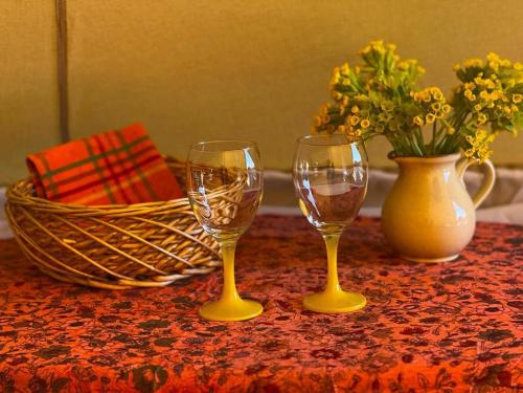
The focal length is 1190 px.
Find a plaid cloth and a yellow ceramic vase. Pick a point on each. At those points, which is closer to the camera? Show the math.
Plaid cloth: pixel (105, 170), depth ≈ 130.9 cm
Yellow ceramic vase: pixel (432, 208), depth ≈ 118.6 cm
Comparison: 118.6 < 130.9
Answer: yellow ceramic vase
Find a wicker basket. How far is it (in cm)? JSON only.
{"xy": [112, 238], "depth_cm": 113.3}
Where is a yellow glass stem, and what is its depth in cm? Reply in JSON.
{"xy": [230, 293], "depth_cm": 109.8}
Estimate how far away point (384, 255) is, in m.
1.237
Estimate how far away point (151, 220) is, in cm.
112.5
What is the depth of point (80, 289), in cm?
116.4
